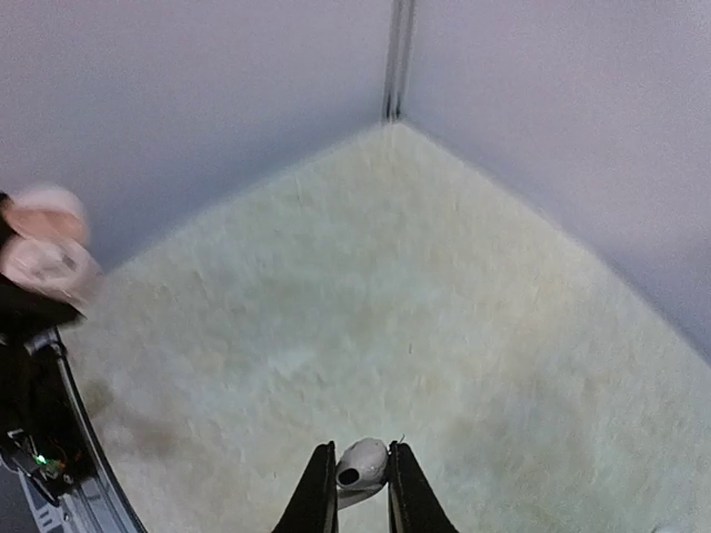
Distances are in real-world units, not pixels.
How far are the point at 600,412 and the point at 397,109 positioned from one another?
0.661m

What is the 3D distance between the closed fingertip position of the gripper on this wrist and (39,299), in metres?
0.145

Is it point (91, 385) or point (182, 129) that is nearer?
point (91, 385)

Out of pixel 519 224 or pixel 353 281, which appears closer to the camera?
pixel 353 281

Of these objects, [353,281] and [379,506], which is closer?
[379,506]

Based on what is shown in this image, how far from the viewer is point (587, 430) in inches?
14.42

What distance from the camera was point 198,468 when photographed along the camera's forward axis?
1.089 feet

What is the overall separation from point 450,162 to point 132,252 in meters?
0.546

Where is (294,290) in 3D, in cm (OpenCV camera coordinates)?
(-7.8, 3.2, 47.1)

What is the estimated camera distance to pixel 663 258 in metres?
0.444

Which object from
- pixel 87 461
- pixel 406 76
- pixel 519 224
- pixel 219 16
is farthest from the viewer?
pixel 406 76

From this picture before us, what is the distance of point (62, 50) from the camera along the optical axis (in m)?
0.288

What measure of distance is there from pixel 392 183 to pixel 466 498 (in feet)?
1.515

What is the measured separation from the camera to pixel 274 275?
0.483 meters

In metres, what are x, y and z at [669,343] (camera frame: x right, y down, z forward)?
(0.477, 0.120, 0.434)

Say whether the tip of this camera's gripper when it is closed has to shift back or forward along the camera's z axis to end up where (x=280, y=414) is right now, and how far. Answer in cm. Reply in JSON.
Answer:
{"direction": "forward", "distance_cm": 28.2}

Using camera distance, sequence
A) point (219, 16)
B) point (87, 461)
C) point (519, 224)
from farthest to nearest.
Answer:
point (519, 224), point (219, 16), point (87, 461)

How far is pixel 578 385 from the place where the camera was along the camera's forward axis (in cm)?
40.1

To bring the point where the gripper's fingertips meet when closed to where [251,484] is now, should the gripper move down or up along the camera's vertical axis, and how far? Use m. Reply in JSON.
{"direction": "down", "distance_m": 0.168}

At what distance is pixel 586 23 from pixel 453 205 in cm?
34.4

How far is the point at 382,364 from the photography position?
0.416 metres

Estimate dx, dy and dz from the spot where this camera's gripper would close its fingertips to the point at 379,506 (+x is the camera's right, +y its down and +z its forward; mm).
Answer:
(21, 186, 228)

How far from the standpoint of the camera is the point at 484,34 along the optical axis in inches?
19.68

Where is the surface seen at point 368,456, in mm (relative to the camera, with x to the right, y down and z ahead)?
(3, 50, 90)

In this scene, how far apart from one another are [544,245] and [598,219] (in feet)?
0.341

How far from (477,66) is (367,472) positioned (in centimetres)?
62.6

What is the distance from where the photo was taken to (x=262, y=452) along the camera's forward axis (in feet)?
1.147
